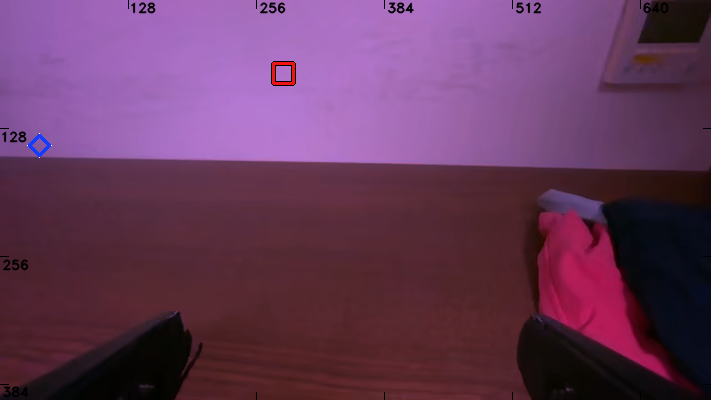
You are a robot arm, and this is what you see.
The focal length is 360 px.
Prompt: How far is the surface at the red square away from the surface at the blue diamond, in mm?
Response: 499

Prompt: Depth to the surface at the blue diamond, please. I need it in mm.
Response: 669

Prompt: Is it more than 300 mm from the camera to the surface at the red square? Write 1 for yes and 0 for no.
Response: 1

